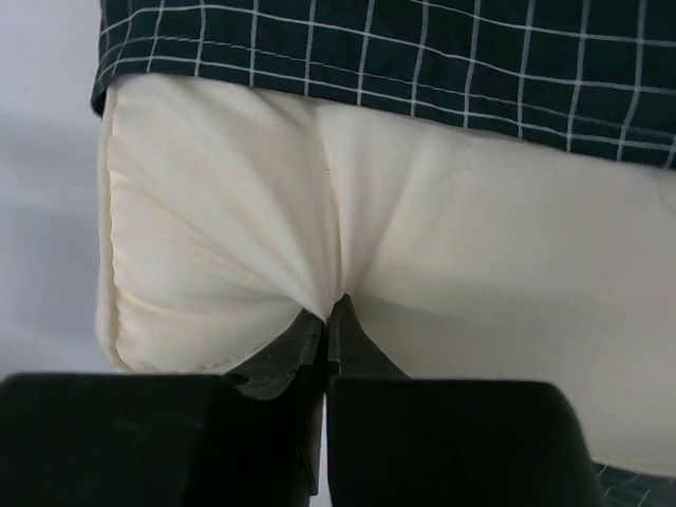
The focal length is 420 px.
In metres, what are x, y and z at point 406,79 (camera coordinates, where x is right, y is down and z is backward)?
(0.020, -0.058, -0.141)

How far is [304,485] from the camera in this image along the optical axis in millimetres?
71

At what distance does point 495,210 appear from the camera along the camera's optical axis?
0.485 feet

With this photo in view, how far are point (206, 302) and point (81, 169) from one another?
200 millimetres

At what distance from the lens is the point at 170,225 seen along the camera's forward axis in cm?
15.5

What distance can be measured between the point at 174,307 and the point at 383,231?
0.085 m

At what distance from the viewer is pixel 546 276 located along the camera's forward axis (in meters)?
0.151

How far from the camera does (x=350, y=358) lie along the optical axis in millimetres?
87

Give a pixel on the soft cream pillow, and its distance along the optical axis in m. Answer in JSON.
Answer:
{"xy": [453, 243], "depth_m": 0.151}

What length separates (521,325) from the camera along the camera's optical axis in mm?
156

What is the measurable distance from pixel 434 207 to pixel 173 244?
0.319ft

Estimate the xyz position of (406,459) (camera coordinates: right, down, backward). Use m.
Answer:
(0.004, 0.015, -0.030)

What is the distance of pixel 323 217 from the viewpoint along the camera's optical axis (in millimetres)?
147

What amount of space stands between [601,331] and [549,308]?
0.022 metres

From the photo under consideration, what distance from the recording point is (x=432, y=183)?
0.147 m

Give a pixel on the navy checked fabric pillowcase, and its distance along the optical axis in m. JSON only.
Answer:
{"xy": [423, 63], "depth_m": 0.140}
